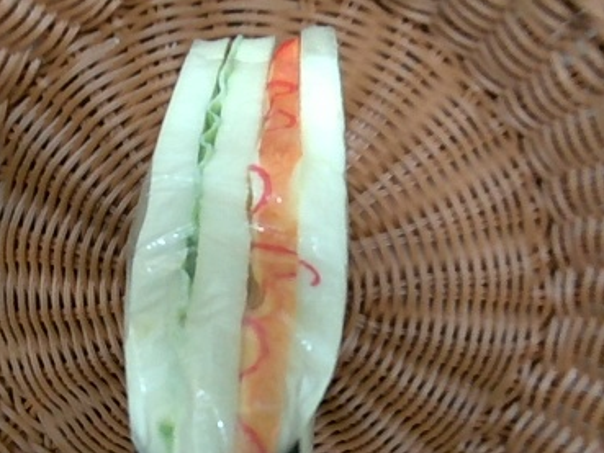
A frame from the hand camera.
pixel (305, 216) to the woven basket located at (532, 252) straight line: 12.2 centimetres
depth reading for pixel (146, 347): 14.0 centimetres
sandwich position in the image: (239, 267)
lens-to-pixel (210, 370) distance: 13.7 centimetres
